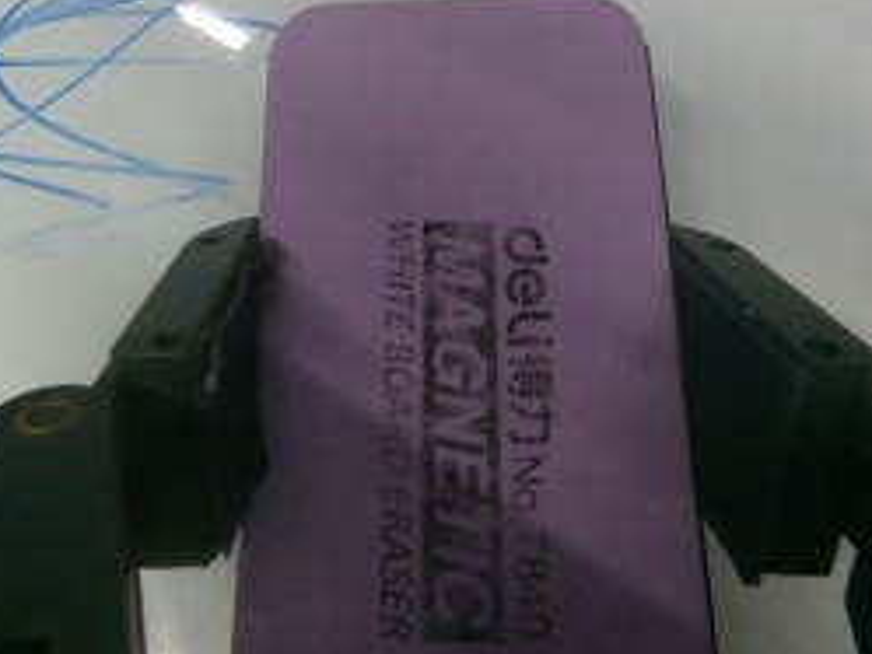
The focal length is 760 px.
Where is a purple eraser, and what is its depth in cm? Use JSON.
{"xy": [471, 529], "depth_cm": 8.0}
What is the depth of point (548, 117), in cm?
9.3
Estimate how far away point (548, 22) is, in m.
0.10
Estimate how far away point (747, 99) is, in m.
0.13
